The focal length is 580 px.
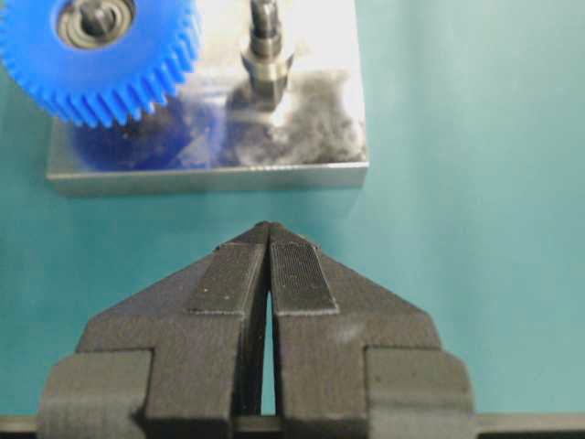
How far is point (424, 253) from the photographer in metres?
0.276

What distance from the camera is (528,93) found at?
0.308 m

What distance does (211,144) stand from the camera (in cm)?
27.8

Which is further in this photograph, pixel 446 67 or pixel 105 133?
pixel 446 67

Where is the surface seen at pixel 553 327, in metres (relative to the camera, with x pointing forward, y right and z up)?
(0.261, 0.122, -0.050)

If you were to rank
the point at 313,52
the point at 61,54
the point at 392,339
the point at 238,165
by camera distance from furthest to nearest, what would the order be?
the point at 313,52, the point at 238,165, the point at 61,54, the point at 392,339

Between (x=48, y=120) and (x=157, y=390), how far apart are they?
0.273 m

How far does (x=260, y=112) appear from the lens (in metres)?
0.283

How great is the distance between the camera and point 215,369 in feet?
0.252

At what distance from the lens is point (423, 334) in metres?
0.082

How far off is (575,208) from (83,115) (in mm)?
231

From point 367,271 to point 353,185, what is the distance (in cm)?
4.4

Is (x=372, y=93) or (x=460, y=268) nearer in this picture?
(x=460, y=268)

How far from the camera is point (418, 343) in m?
0.081

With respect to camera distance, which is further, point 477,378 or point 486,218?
point 486,218

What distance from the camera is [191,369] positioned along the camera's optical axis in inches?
3.02

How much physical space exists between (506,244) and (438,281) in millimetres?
39

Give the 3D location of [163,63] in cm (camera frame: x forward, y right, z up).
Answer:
(23.2, -4.7, 6.1)

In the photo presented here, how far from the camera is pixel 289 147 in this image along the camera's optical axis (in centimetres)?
27.6

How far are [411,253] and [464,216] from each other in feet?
0.109

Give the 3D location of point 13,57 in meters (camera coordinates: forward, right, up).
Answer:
(0.236, -0.110, 0.065)

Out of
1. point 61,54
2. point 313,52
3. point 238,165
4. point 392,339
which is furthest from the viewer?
point 313,52

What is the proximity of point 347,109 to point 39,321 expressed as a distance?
17.7 centimetres
